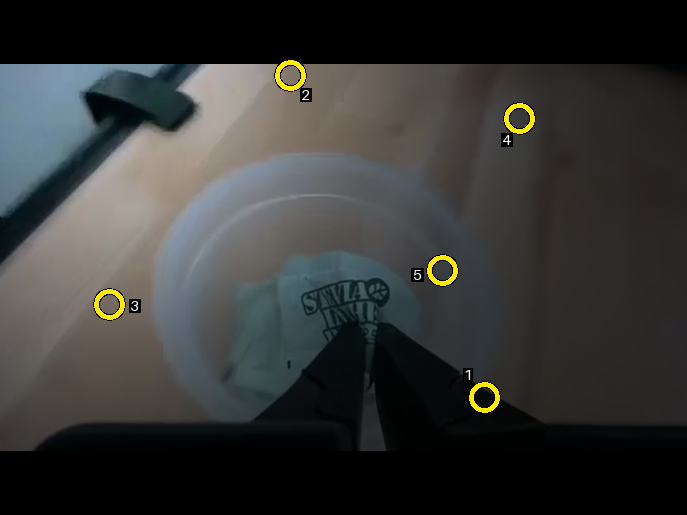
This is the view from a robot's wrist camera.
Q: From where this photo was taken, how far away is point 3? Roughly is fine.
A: roughly 7 inches
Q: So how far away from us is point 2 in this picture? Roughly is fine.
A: roughly 11 inches
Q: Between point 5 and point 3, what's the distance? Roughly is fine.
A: roughly 6 inches
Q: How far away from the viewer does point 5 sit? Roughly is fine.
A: roughly 8 inches
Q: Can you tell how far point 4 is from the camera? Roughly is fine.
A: roughly 12 inches
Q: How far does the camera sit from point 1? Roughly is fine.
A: roughly 3 inches
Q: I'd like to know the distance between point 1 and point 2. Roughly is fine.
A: roughly 11 inches
